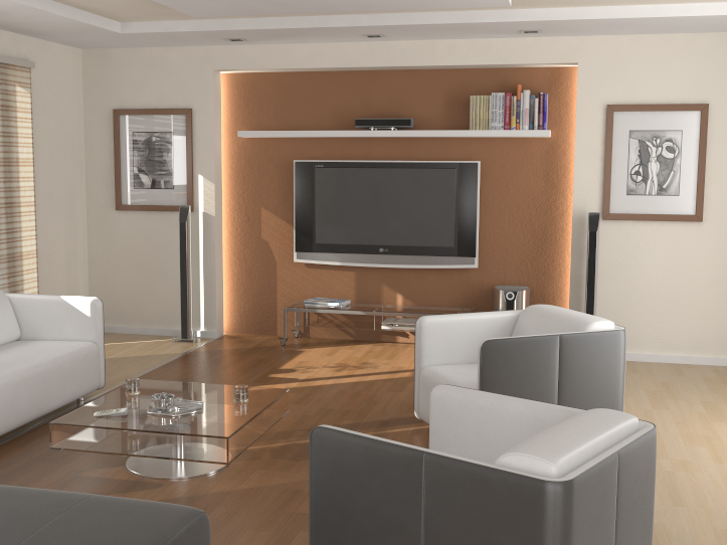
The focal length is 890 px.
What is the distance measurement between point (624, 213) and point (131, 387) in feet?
13.4

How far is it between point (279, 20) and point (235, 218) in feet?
6.58

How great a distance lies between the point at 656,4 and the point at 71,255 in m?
5.10

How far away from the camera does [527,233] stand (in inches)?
290

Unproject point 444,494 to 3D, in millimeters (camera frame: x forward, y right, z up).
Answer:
(2641, 241, -656)

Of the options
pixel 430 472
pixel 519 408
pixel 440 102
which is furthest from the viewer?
pixel 440 102

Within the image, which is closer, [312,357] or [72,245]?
[312,357]

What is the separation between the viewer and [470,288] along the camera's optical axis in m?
7.53

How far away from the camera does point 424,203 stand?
7437mm

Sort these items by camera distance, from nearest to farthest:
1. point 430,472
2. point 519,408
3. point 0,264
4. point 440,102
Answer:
point 430,472 → point 519,408 → point 0,264 → point 440,102

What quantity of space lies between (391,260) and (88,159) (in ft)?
9.34

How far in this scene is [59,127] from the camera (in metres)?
7.50

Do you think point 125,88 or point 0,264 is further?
point 125,88

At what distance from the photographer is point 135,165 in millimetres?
7795

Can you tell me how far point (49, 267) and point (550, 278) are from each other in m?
4.16

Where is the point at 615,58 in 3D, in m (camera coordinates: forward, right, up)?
(6.83, 1.92, 1.63)

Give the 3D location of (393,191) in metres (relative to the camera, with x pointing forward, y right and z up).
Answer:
(7.49, 0.25, 0.68)

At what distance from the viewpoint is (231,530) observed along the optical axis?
12.2 ft

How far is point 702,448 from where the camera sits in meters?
4.85

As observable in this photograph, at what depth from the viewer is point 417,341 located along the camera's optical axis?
5089mm

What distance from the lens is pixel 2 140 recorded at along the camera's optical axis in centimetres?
671

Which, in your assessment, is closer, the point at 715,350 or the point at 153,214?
the point at 715,350

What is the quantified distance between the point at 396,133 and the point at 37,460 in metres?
3.98
